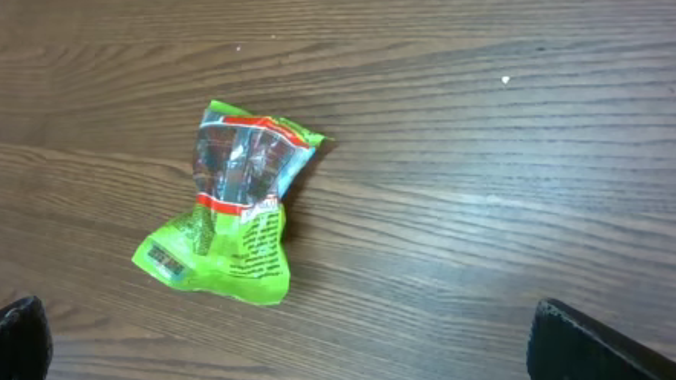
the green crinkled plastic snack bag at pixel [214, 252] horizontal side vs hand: Left.
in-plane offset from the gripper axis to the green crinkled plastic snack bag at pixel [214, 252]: 6.0 centimeters to the left, 17.7 centimeters down.
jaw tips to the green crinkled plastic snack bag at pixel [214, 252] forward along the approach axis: 25.9 centimeters.
